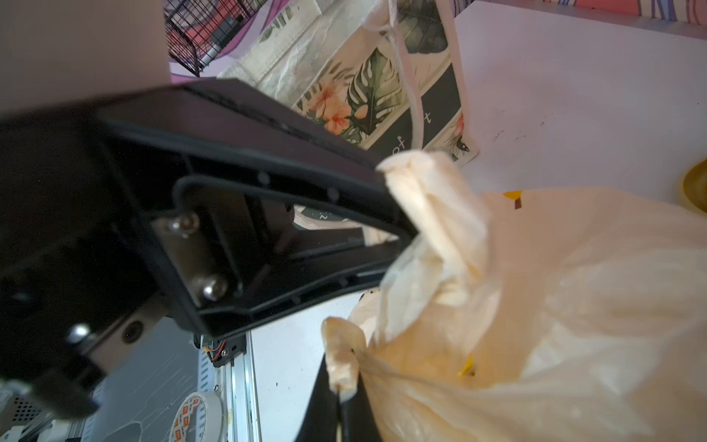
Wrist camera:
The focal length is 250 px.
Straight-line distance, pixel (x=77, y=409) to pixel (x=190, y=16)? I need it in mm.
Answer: About 565 millimeters
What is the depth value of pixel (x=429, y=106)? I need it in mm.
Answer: About 281 millimeters
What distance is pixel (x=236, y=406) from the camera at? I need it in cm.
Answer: About 38.1 centimeters
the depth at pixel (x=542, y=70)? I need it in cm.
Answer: About 37.2 centimeters
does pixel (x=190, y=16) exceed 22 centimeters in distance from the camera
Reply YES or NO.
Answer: YES
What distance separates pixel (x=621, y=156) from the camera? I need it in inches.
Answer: About 10.7 inches
